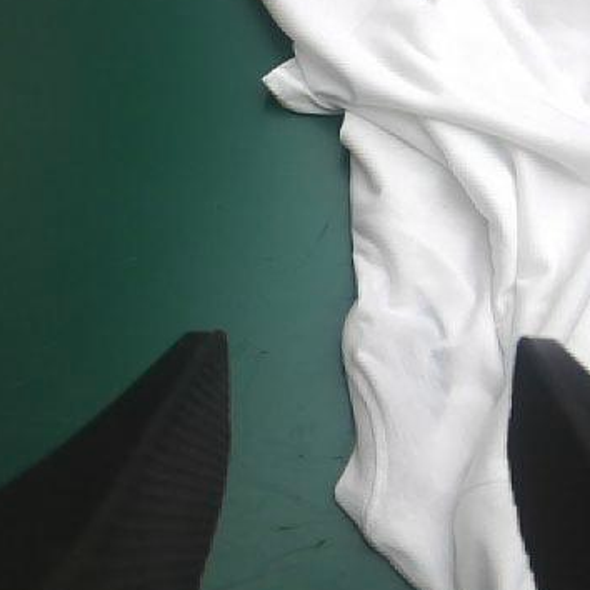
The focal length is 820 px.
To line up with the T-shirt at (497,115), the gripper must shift right.
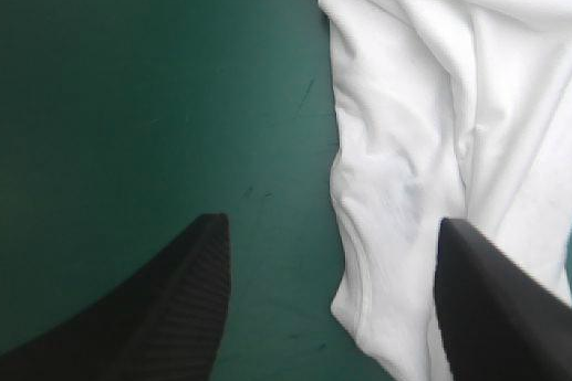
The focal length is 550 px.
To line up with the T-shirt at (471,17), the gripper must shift right.
